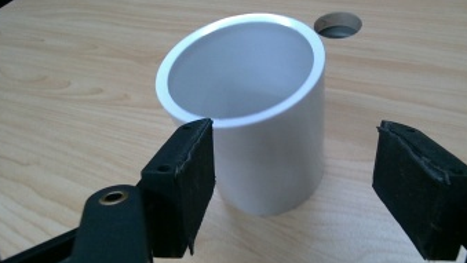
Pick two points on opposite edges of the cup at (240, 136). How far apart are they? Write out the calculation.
Actual span ≈ 12.1 cm
Edges: (240, 15), (240, 209)
Apparent span = 209 - 15 = 194 px
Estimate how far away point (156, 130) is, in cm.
26.2
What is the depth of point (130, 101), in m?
0.29
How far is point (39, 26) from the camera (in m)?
0.43
